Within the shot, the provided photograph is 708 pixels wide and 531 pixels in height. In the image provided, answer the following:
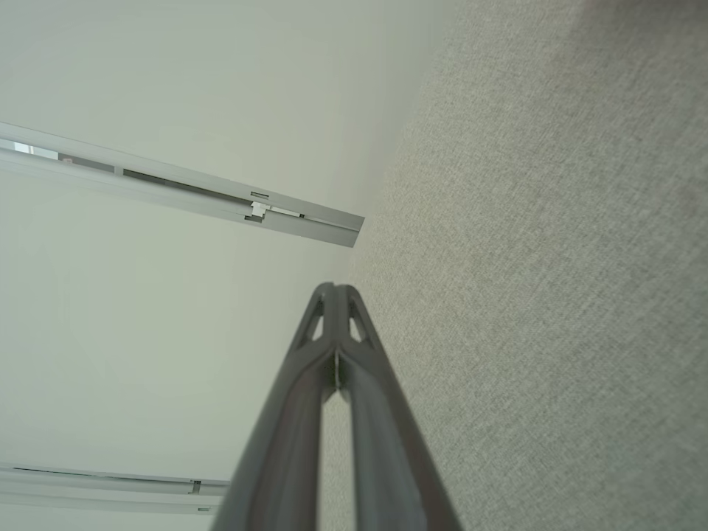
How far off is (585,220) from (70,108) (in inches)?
18.94

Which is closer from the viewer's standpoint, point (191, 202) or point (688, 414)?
point (688, 414)

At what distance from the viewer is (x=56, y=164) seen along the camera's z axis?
1.229 ft

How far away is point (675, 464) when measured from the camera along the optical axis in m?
0.117

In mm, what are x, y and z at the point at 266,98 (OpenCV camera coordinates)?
(-102, -196, 417)

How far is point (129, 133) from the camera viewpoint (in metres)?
0.390

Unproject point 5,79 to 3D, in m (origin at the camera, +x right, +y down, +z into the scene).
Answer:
(-0.367, -0.198, 0.340)

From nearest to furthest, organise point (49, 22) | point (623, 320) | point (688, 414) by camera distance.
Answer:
1. point (688, 414)
2. point (623, 320)
3. point (49, 22)

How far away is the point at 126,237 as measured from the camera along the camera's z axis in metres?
0.436

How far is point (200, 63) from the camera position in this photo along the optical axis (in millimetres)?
382

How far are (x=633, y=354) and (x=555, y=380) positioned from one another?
0.033 metres

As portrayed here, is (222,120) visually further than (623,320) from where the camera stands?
Yes

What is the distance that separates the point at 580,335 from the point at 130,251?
1.588 ft

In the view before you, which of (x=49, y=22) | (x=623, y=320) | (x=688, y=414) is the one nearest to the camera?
(x=688, y=414)

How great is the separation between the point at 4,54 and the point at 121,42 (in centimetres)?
12.1

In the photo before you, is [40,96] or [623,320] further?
[40,96]

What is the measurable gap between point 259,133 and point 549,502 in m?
0.422

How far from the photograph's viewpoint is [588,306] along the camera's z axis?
0.153 metres

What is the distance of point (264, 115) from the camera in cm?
42.3

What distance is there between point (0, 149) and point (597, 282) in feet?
1.662

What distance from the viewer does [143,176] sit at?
0.399 meters

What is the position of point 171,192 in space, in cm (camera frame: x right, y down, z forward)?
(-21.2, -8.5, 40.6)

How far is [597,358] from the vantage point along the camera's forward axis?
0.480ft
